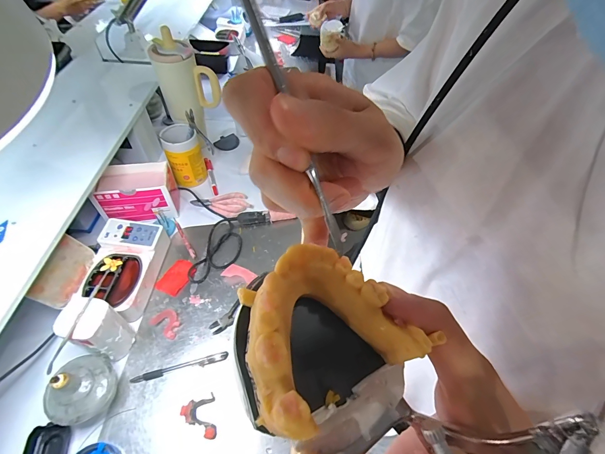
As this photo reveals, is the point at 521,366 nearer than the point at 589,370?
No

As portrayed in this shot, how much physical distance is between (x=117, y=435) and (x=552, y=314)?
1.890 feet

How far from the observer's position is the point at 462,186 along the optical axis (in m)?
0.211

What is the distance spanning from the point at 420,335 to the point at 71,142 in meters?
0.728

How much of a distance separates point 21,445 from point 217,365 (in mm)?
289

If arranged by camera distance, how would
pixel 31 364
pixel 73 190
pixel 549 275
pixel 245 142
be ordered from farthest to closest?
pixel 245 142
pixel 73 190
pixel 31 364
pixel 549 275

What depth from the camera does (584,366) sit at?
0.150m

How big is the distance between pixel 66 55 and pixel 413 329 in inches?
37.36

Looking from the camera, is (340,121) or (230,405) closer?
(340,121)

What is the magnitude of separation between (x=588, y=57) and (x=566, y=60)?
1.0 cm

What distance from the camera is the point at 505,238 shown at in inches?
7.37

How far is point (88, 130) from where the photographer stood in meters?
0.639

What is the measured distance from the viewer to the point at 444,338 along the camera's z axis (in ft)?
0.417

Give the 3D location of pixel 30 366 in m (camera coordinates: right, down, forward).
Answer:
(-0.451, 0.231, 0.512)

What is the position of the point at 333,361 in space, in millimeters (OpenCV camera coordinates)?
(13, 58, 133)

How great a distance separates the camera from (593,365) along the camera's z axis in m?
0.147

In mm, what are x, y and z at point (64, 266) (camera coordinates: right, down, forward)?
(-429, 71, 555)

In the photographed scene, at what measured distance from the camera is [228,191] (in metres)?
0.770

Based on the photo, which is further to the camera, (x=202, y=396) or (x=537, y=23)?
(x=202, y=396)

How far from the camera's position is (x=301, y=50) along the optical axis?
1.226 m

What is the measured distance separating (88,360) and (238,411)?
247mm

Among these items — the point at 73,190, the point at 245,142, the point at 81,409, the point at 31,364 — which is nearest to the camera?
the point at 81,409

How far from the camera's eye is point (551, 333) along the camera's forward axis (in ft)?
0.532
